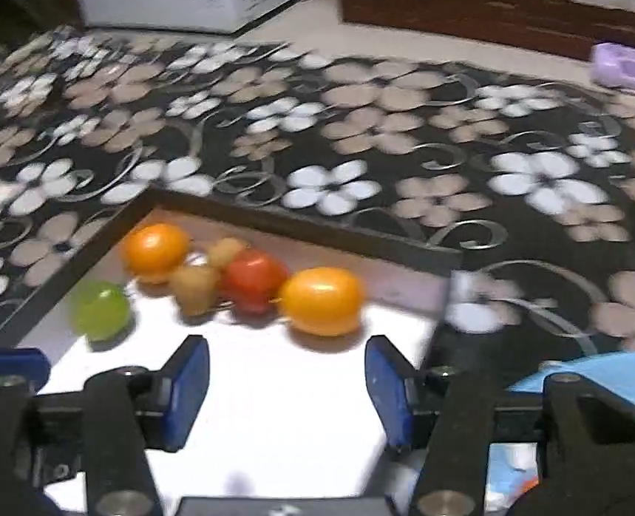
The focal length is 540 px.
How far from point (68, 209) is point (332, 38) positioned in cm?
155.1

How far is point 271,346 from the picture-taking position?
0.26 meters

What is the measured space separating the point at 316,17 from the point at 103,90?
5.202 ft

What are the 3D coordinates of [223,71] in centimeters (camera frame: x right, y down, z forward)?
(-9.0, -17.9, 50.3)

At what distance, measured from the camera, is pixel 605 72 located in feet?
4.33

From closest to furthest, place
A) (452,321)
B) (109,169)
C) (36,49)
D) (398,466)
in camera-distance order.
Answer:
(398,466) → (452,321) → (109,169) → (36,49)

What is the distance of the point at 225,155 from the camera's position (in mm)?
389

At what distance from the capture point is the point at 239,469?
209 millimetres

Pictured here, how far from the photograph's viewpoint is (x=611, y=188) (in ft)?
1.08

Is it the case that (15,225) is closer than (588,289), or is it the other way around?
(588,289)

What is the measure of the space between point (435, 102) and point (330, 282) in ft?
0.81

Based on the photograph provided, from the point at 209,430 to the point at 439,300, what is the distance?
117mm

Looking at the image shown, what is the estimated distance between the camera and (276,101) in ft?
1.46

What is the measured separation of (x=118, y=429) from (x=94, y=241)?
0.21 meters

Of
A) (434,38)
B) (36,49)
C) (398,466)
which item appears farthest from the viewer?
(434,38)

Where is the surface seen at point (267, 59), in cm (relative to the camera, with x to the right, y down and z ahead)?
(-4.8, -19.4, 51.3)

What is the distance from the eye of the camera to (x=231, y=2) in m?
1.70

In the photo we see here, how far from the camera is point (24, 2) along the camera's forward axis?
1.15 m

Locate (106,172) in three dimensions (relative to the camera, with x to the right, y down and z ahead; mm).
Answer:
(-158, -63, 387)

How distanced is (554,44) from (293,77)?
1.35 m

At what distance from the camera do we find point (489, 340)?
252 millimetres

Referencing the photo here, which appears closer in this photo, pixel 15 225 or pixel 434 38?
pixel 15 225

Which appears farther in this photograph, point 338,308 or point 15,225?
point 15,225
